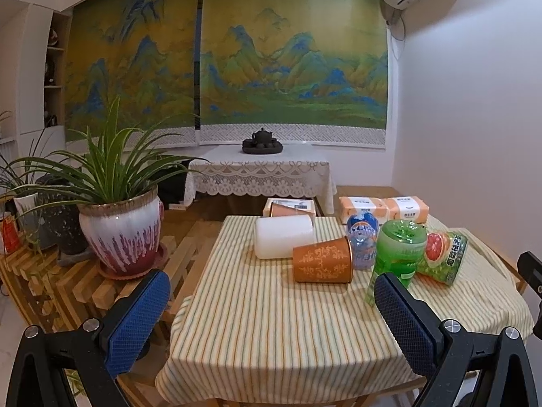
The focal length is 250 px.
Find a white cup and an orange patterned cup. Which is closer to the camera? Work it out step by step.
White cup: pixel (283, 236), depth ≈ 40.5 cm
Orange patterned cup: pixel (322, 260), depth ≈ 34.5 cm
Compare the depths: 34.5 < 40.5
Answer: orange patterned cup
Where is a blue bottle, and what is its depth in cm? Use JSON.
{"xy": [362, 242], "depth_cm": 39.2}
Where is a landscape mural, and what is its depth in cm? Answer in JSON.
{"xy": [271, 63], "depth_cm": 168.8}
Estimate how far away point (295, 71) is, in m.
1.706
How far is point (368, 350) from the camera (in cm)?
23.9
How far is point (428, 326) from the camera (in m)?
0.066
